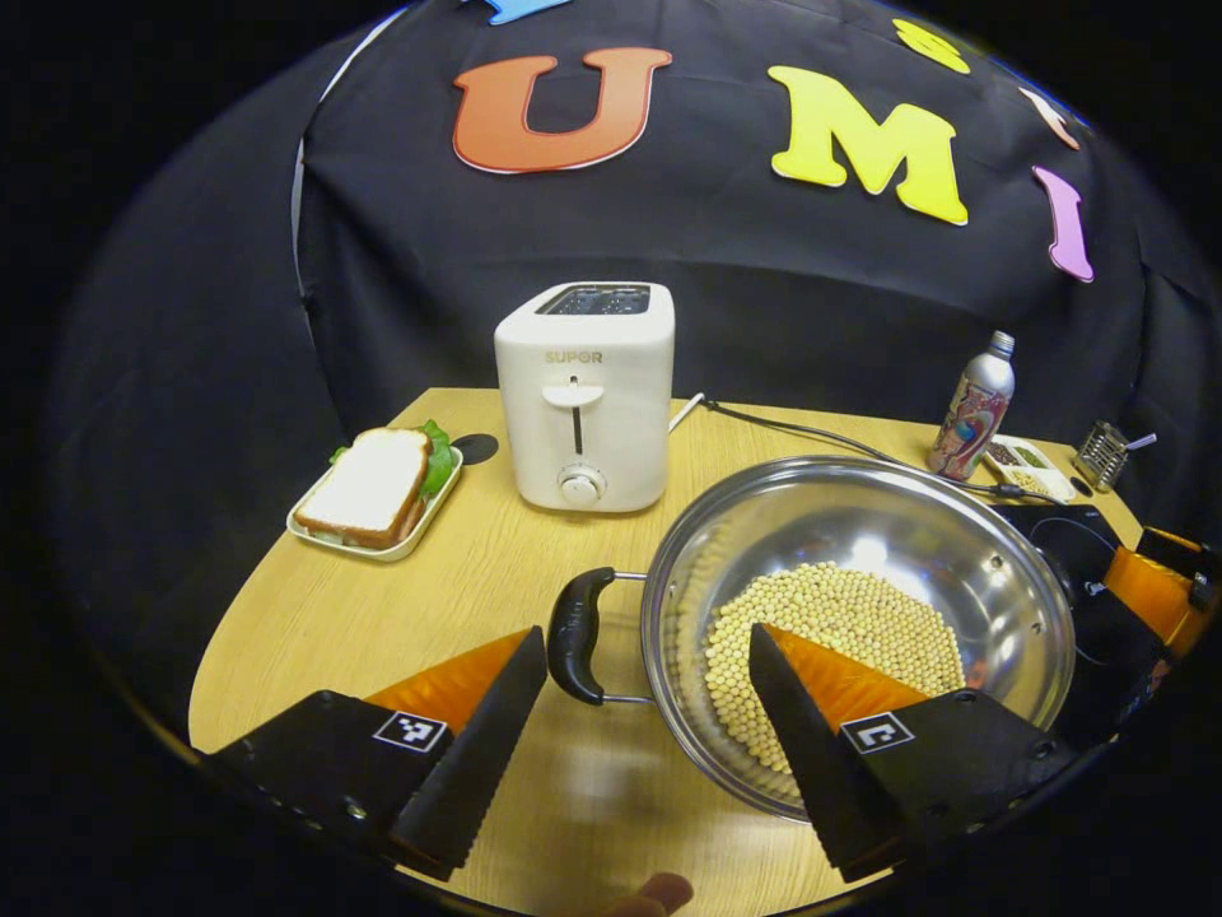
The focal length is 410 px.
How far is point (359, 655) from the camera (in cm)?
17.7
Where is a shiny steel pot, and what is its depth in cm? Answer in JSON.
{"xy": [862, 513], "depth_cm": 26.8}
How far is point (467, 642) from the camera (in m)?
0.204
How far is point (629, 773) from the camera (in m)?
0.147
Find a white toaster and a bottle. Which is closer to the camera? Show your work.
White toaster: pixel (586, 341), depth ≈ 22.5 cm
Bottle: pixel (982, 396), depth ≈ 30.7 cm
Depths: 22.5 < 30.7
Closer to the camera: white toaster
